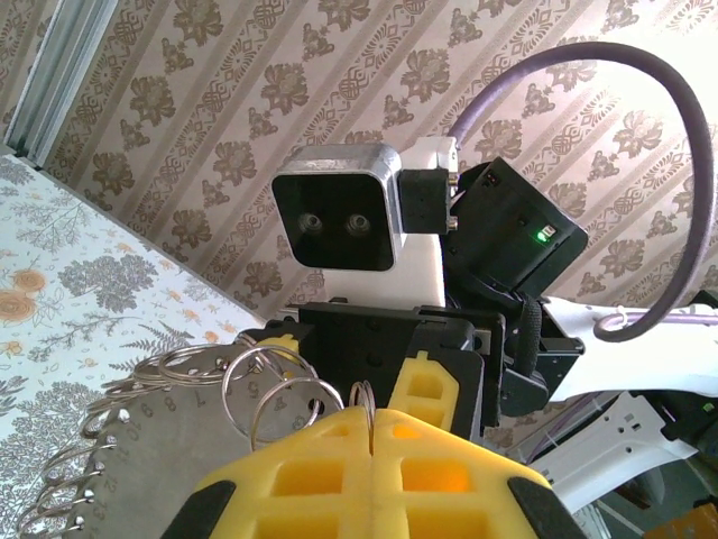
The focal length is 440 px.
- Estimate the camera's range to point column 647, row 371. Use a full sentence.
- Point column 647, row 371 has a depth from the camera of 32 cm.
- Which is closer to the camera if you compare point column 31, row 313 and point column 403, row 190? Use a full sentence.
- Of point column 31, row 313 and point column 403, row 190, the one in front from the camera's view is point column 403, row 190.
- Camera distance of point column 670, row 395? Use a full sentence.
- From where the picture was taken, point column 670, row 395 is about 40 cm away.
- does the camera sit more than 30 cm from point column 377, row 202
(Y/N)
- N
